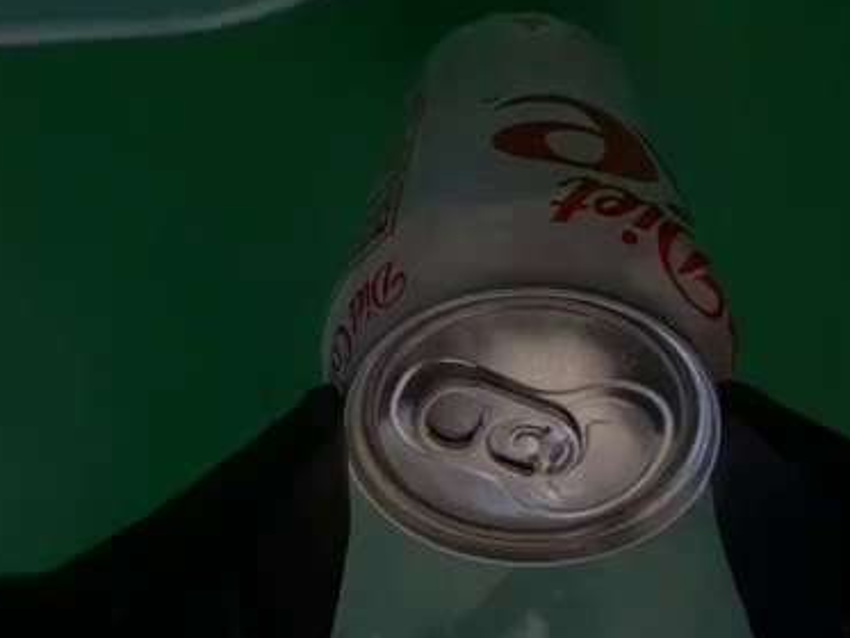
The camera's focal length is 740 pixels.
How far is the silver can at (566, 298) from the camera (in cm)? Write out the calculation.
Actual span ≈ 5.5 cm
Edge pixels: (355, 255), (732, 333)
Span in the image = √((732 − 355)² + (333 − 255)²) = 385 px
Distance from the camera = focal length × actual span / span in the image = 740 × 5.5 / 385 = 10.6 cm
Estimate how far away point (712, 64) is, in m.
0.23
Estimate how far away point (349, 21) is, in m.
0.22
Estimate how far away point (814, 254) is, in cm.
25.8
